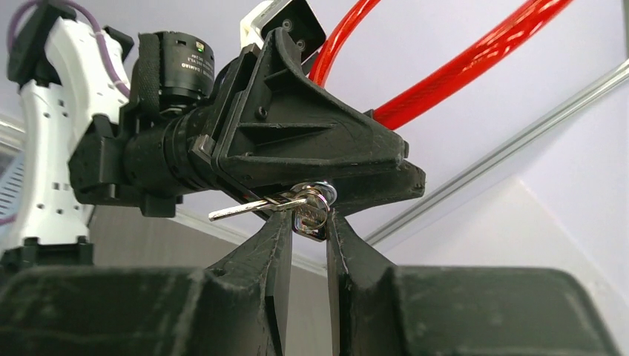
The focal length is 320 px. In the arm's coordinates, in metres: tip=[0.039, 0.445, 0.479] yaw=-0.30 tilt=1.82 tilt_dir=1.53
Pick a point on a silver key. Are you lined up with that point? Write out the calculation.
Silver key: pixel (310, 211)
Spot straight below the gripper: (309, 215)
Error right in the picture ≈ -0.004 m
Error up in the picture ≈ -0.004 m
Picture right, in the arm's axes = (cos(yaw), sin(yaw)) = (cos(-0.30), sin(-0.30)) = (0.955, -0.296)
Picture up, in the arm's axes = (-sin(yaw), cos(yaw)) = (0.296, 0.955)
Move = error right × picture right + error up × picture up = -0.004 × (0.955, -0.296) + (-0.004) × (0.296, 0.955) = (-0.005, -0.003) m
New position = tip + move = (0.039, 0.445) + (-0.005, -0.003) = (0.034, 0.442) m
Length of the move = √((-0.005)² + (-0.003)²) = 0.006 m
Lined up (within 0.02 m)? 0.006 < 0.02, so yes
